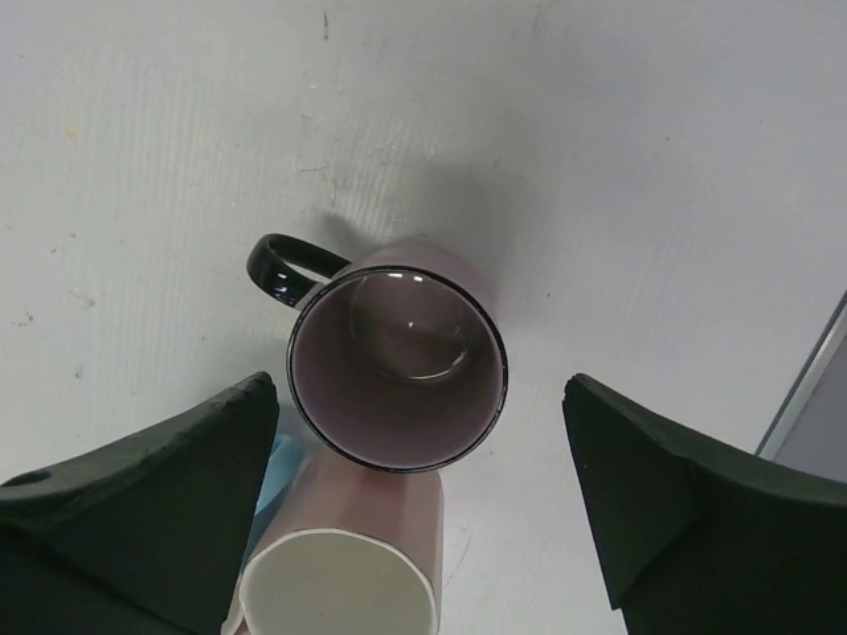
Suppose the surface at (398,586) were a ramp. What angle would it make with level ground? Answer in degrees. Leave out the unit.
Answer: 7
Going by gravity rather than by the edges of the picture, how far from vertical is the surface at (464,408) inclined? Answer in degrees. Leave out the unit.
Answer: 1
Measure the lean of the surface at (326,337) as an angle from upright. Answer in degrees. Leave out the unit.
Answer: 1
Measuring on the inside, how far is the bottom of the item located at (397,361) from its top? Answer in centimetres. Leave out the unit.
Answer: 8.2
